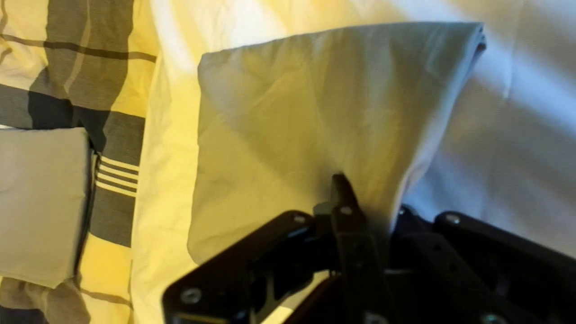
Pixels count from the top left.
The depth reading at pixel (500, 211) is 0.196m.
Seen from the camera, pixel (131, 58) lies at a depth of 0.428m.
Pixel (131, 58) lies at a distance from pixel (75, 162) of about 0.156m.
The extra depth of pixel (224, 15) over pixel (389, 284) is 0.188m.
